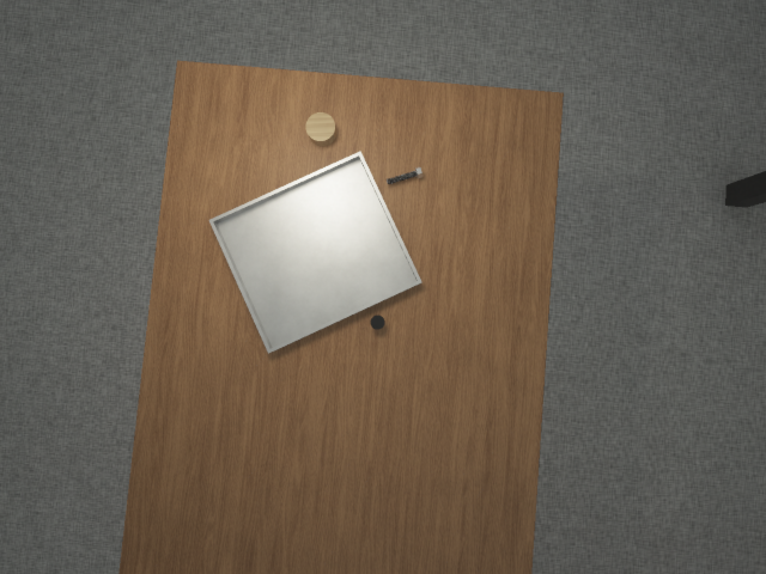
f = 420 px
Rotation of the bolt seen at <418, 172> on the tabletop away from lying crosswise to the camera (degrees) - 17°
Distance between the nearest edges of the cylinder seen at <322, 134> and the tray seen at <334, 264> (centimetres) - 4.4 cm
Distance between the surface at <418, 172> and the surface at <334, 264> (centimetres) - 23.3 cm
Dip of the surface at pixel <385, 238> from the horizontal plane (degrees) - 0°
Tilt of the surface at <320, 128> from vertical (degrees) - 90°
